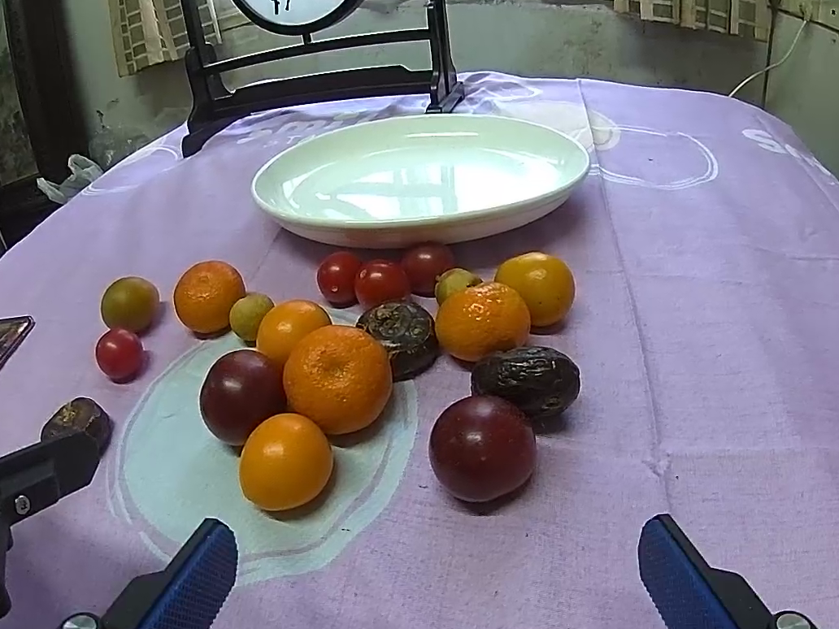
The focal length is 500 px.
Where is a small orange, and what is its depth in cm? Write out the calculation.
Pixel: (285, 461)
Edge pixels: (273, 416), (297, 510)
Apparent span = √((297 − 273)² + (510 − 416)²) = 97 px
Actual span ≈ 3.6 cm
Distance from the camera = focal length × actual span / apparent span = 500 × 3.6 / 97 = 18.6 cm
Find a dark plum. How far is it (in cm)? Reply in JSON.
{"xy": [483, 448], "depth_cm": 16.6}
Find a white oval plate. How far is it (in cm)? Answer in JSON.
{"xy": [307, 217], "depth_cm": 27.5}
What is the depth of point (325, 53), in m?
1.054
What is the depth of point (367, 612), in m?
0.156
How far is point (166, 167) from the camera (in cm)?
53.2
